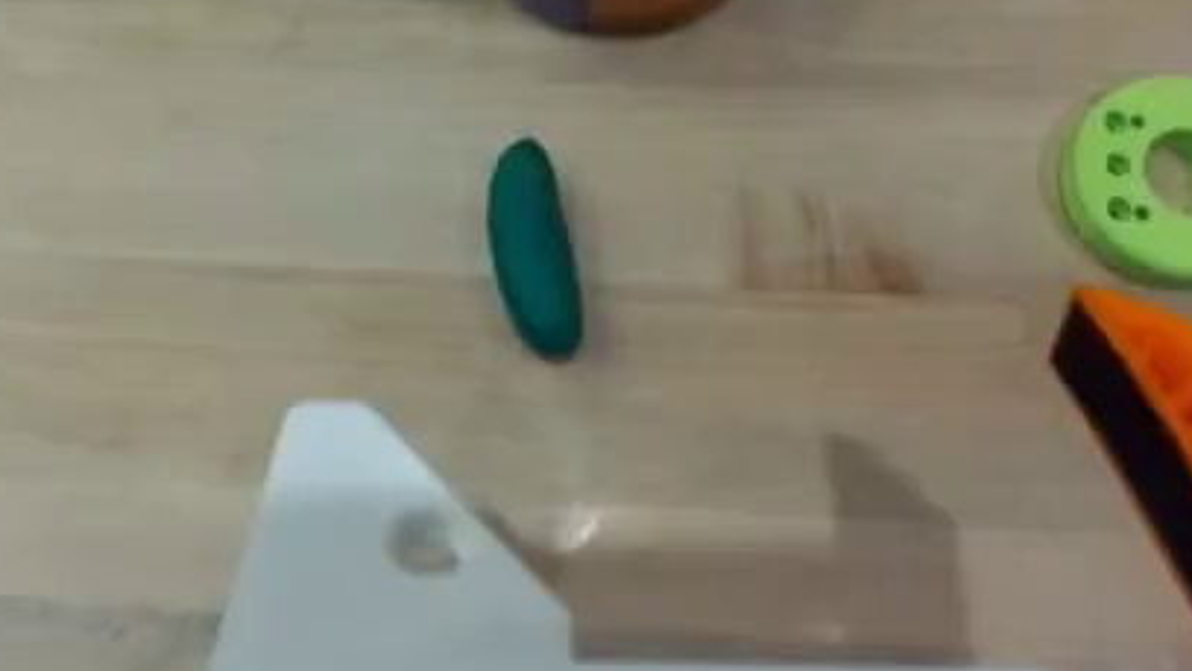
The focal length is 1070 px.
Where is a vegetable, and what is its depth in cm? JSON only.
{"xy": [534, 250], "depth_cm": 41.1}
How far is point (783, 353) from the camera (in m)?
0.43
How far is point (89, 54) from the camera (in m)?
0.47
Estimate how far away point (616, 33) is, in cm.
47.3
